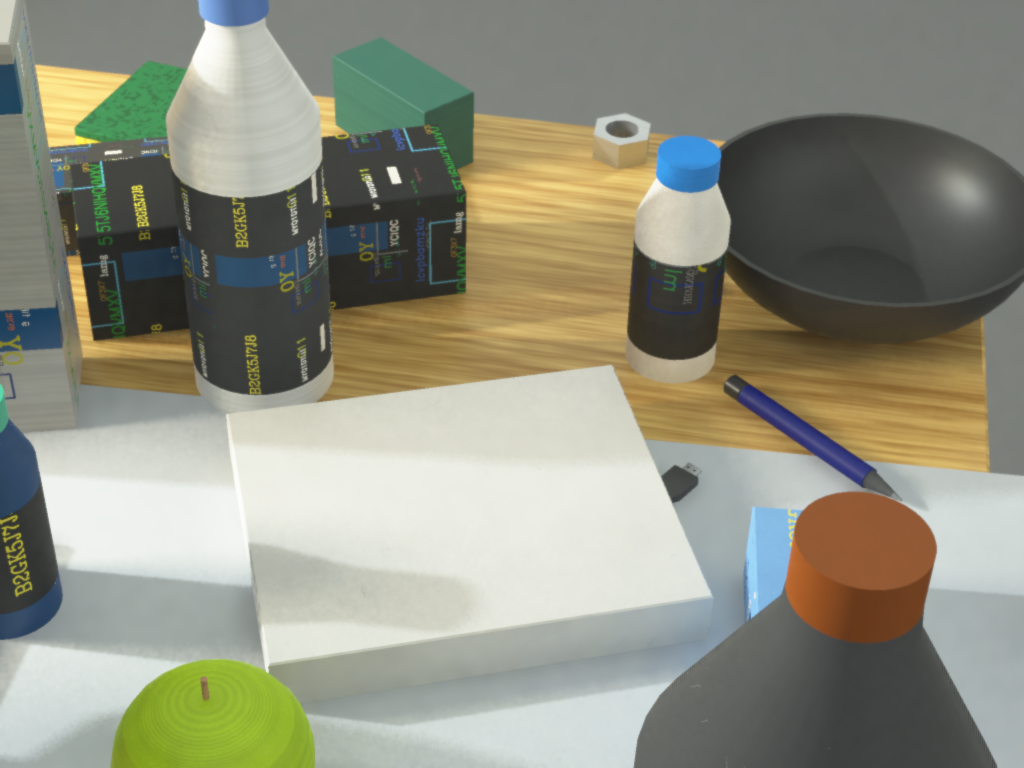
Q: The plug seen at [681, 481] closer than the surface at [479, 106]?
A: yes
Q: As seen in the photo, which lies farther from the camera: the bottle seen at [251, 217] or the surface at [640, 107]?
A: the surface at [640, 107]
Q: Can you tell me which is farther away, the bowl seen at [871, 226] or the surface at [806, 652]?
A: the bowl seen at [871, 226]
